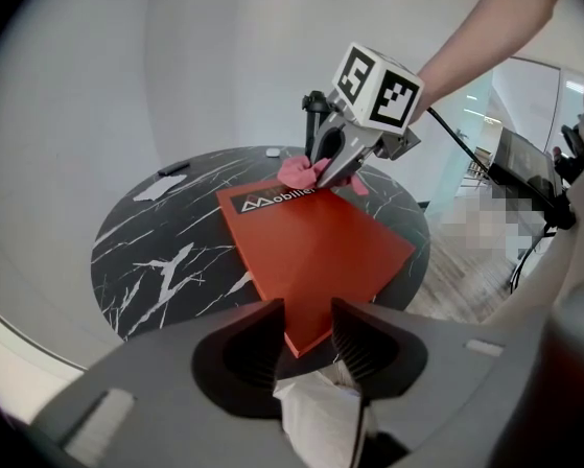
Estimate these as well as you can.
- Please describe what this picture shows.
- A hand-held gripper bearing black-and-white square markers holds a pink cloth against a red book on a dark, marble-patterned round table, while another gripper's jaws appear in the foreground.
- Please report the distance between the lens and the point at column 251, row 79. Reply in plain English.
- The camera is 59.2 cm from the point at column 251, row 79.
- how far is it the book at column 319, row 258 to the point at column 352, row 252
Reply in plain English.
- I get 3.3 cm.
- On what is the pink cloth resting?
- The pink cloth is on the red book.
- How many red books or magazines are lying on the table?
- Only one.
